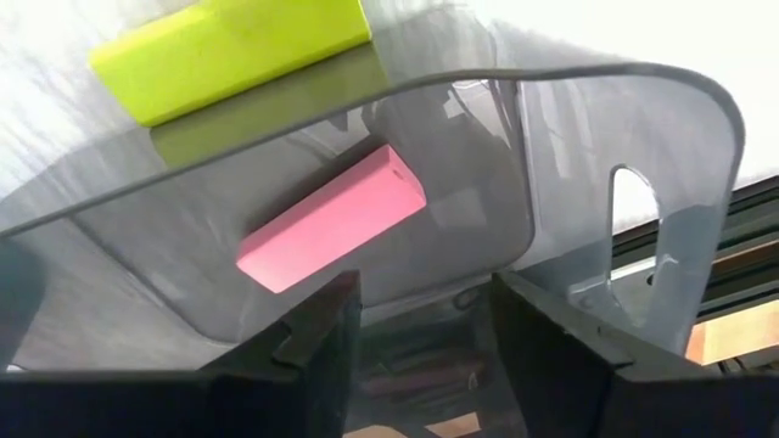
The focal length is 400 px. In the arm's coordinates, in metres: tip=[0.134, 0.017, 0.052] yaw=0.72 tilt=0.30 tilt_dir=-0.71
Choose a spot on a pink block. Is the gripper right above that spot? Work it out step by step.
Pink block: at (331, 219)
Going straight down, the gripper lands at: (413, 190)
Error right in the image ~ -0.031 m
Error up in the image ~ -0.013 m
Image right, in the arm's axes = (cos(yaw), sin(yaw)) = (cos(0.72), sin(0.72)) = (0.752, 0.659)
Image up, in the arm's axes = (-sin(yaw), cos(yaw)) = (-0.659, 0.752)
Move = error right * image right + error up * image up = -0.031 * (0.752, 0.659) + (-0.013) * (-0.659, 0.752) = (-0.015, -0.030) m
Target = tip + move = (0.134, 0.017) + (-0.015, -0.030) = (0.119, -0.013) m
Length of the move = sqrt((-0.015)**2 + (-0.030)**2) = 0.034 m
Lined up (within 0.02 m)? 0.034 >= 0.02, so no
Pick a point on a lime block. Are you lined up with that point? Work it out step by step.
Lime block: at (225, 50)
Going straight down, the gripper lands at: (413, 190)
Error right in the image ~ -0.056 m
Error up in the image ~ 0.052 m
Image right, in the arm's axes = (cos(yaw), sin(yaw)) = (cos(0.72), sin(0.72)) = (0.752, 0.659)
Image up, in the arm's axes = (-sin(yaw), cos(yaw)) = (-0.659, 0.752)
Move = error right * image right + error up * image up = -0.056 * (0.752, 0.659) + 0.052 * (-0.659, 0.752) = (-0.076, 0.002) m
Target = tip + move = (0.134, 0.017) + (-0.076, 0.002) = (0.058, 0.019) m
Length of the move = sqrt((-0.076)**2 + 0.002**2) = 0.076 m
Lined up (within 0.02 m)? 0.076 >= 0.02, so no
